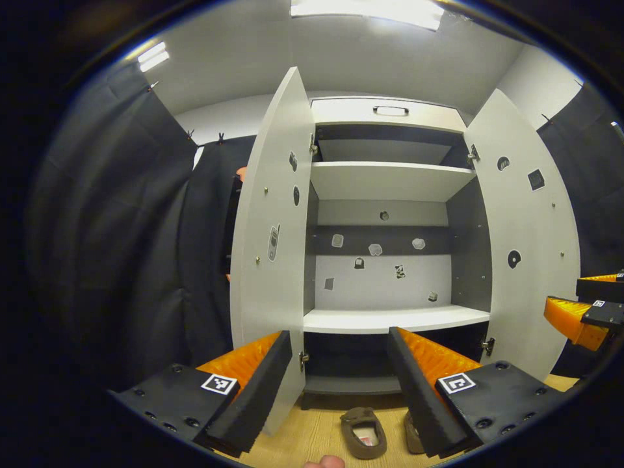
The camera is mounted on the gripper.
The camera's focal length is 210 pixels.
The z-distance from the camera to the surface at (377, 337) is 63.3 centimetres.
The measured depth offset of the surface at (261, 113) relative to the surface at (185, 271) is 59.0 centimetres.
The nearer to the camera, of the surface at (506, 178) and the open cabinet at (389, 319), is the surface at (506, 178).
